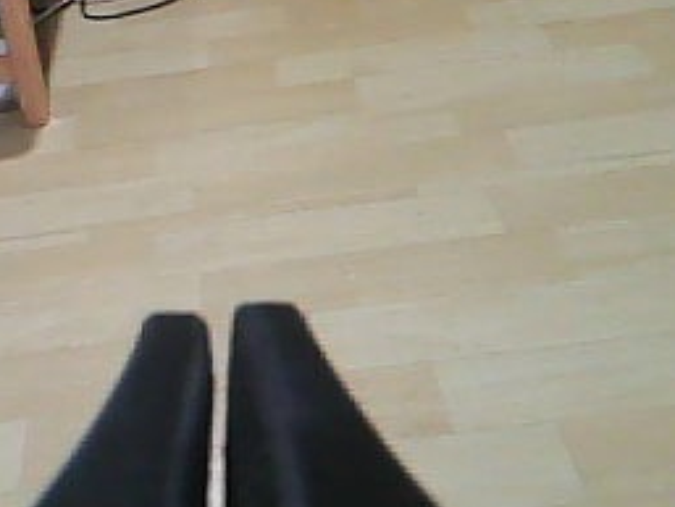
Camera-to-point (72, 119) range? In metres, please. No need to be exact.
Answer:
2.2
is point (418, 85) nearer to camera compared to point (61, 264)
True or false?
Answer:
false
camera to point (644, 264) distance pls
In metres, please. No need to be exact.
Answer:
1.7
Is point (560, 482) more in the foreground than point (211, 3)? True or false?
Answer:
true
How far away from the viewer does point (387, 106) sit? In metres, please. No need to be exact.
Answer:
2.1
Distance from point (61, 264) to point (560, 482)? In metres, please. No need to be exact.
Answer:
0.8
